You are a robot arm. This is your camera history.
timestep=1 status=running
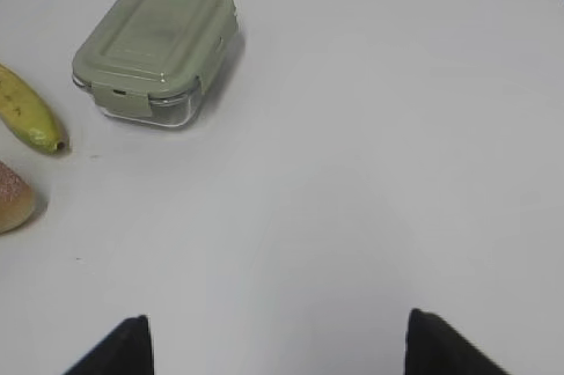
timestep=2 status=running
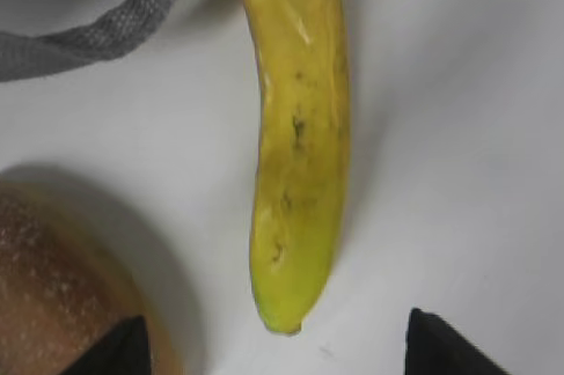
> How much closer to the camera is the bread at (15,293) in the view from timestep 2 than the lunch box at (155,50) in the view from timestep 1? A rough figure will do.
0.26 meters
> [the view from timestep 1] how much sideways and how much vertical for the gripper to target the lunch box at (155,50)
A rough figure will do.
left: 0.09 meters, then up: 0.02 meters
